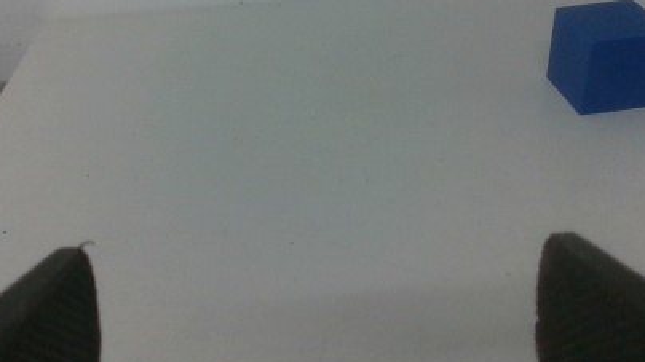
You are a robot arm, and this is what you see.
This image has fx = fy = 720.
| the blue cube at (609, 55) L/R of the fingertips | Right |
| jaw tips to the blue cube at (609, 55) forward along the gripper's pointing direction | 296 mm |
